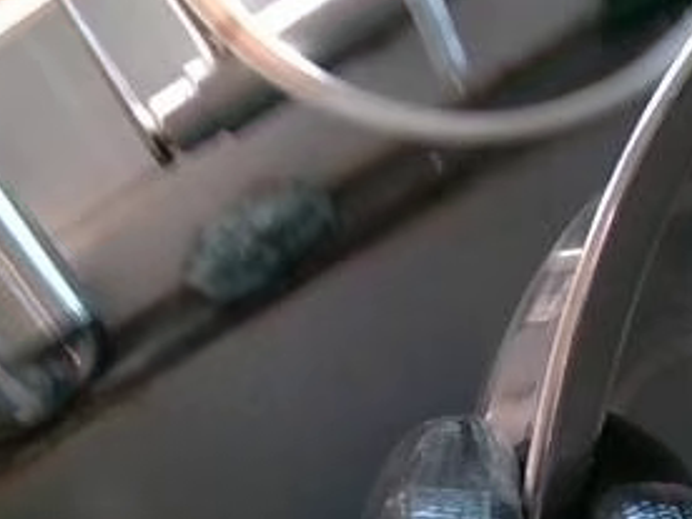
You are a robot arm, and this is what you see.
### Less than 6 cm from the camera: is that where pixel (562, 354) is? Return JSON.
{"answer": false}

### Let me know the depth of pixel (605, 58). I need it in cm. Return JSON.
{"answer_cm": 39.6}

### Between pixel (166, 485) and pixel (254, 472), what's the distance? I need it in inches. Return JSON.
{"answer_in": 1.5}

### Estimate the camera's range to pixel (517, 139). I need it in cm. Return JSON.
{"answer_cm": 37.0}

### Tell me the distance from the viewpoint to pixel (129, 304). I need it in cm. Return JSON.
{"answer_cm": 45.0}

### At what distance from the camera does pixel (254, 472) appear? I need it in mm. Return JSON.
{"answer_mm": 439}

